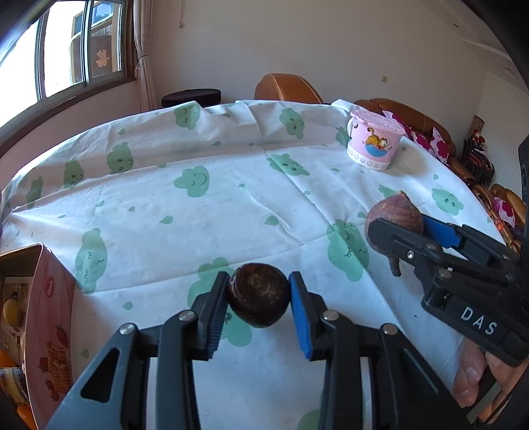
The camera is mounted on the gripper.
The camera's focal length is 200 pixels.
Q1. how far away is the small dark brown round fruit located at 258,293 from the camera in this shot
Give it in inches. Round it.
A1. 4 in.

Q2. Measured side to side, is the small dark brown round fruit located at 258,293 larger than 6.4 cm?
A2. No.

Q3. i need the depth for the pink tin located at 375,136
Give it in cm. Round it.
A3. 26 cm.

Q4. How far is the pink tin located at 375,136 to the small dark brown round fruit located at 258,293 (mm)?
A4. 298 mm.

